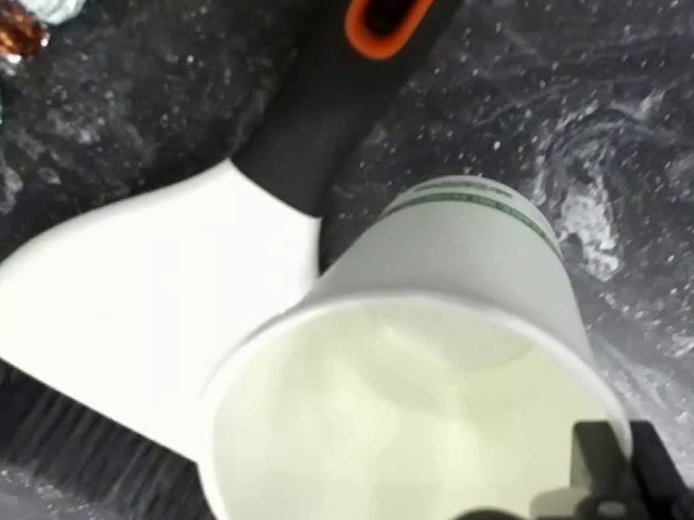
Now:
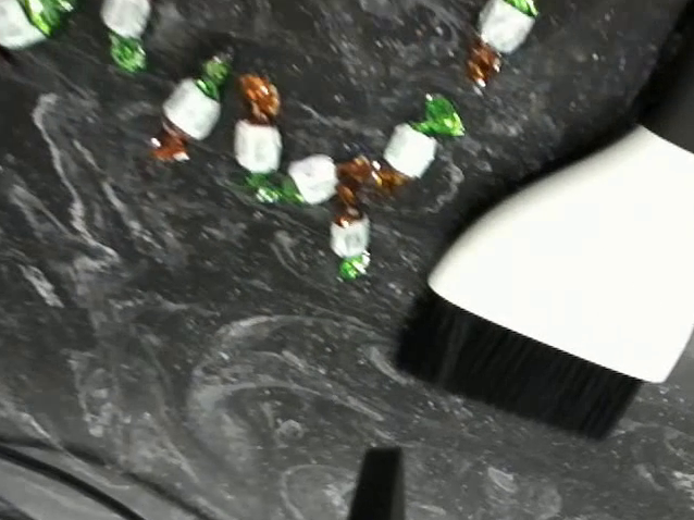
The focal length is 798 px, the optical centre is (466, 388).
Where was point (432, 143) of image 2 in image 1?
out of view
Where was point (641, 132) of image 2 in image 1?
[227, 170]
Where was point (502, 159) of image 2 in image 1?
[73, 171]
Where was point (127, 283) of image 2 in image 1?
out of view
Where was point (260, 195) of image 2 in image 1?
out of view
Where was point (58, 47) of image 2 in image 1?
out of view
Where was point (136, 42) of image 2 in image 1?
out of view
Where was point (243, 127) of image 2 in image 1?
out of view
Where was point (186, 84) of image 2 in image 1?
out of view
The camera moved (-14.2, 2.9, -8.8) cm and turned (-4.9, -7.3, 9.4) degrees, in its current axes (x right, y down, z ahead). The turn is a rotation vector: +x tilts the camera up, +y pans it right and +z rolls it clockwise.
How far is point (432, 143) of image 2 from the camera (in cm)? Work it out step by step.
Same point in image 1: out of view, so can't triangulate
Estimated depth ~ 38.7 cm
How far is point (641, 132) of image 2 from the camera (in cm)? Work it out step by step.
Same point in image 1: (227, 170)
Lens distortion: small
Without the rotation = (227, 170) rotated by (4.9, 7.3, -9.4) degrees = (292, 137)
Shift in x = 292 - 641 = -349 px
Pixels from centre = 292 - 466 = -174 px
Depth = (focal length * move right - pixels from centre * move ahead) / shift = (798 * (-14.2) - (-174) * (-8.8)) / (-349) = (-11331.6 - 1531.2) / (-349) = -12862.8 / (-349) = 36.9 cm
